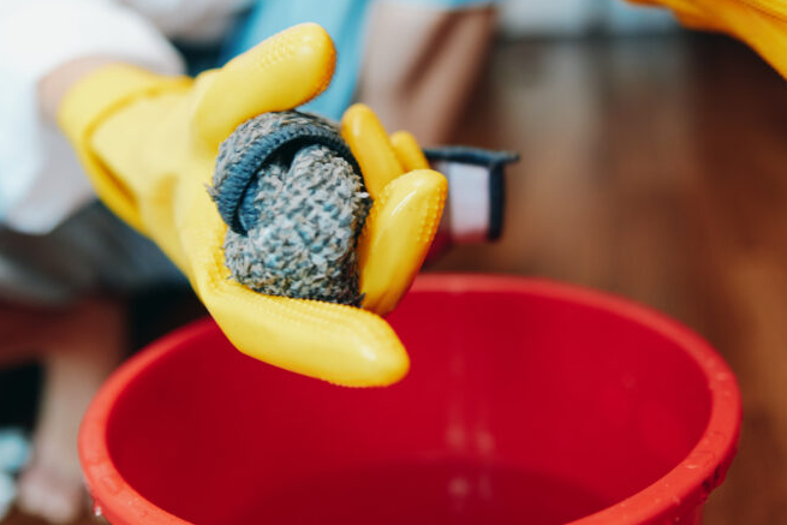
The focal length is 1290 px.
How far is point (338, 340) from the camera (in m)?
0.591
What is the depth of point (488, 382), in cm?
95.0
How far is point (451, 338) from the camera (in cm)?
93.8
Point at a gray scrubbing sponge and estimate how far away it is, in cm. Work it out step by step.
Location: (292, 207)
Endpoints: (267, 114), (316, 298)
Size in the image = sqrt((316 - 267)^2 + (298 - 114)^2) = 190 px
Actual size ≈ 9.2 cm
Depth = focal length * actual size / size in the image = 1290 * 9.2 / 190 = 62.5 cm
